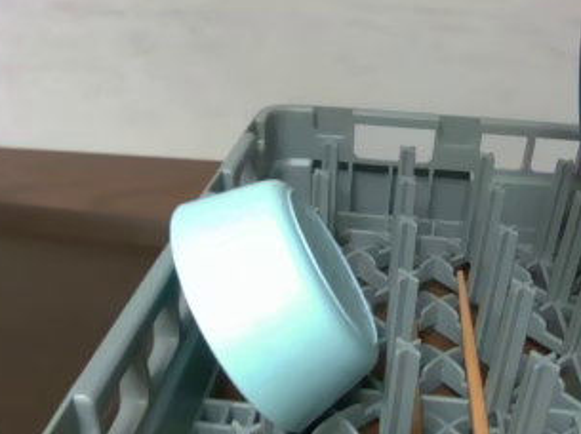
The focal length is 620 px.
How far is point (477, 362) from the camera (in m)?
0.347
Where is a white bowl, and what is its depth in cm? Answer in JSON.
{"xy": [280, 309], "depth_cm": 23.8}
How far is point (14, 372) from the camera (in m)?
0.346
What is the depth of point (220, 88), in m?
0.592
